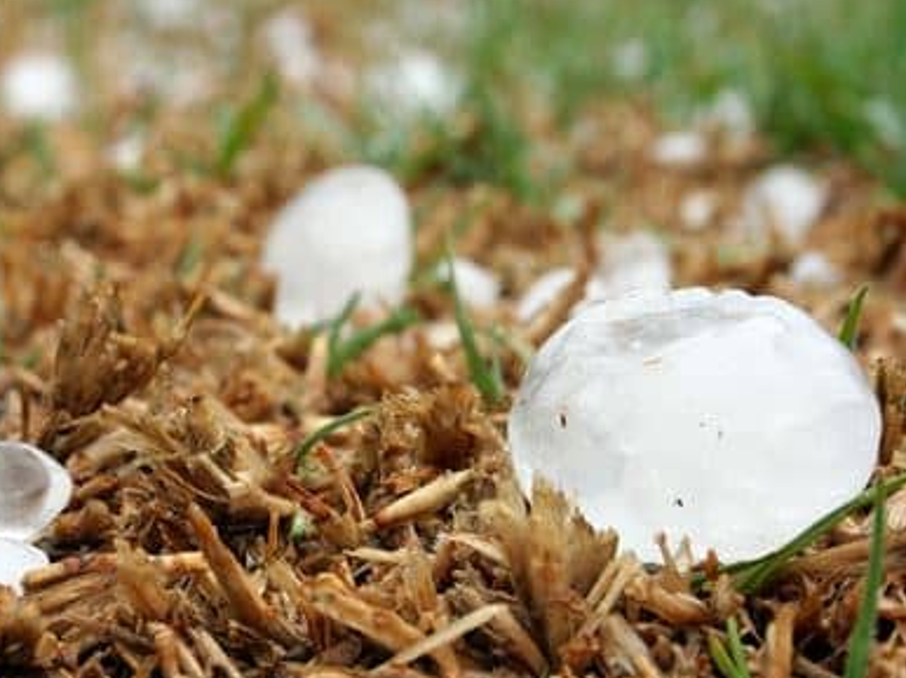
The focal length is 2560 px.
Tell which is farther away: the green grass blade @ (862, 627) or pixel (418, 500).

Pixel (418, 500)

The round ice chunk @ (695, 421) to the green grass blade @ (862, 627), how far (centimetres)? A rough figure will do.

3 centimetres

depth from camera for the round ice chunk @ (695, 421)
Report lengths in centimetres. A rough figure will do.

28 centimetres

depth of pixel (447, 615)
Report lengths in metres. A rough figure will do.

0.29 metres

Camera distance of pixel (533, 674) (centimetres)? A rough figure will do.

28 centimetres

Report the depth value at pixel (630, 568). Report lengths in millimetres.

283 millimetres

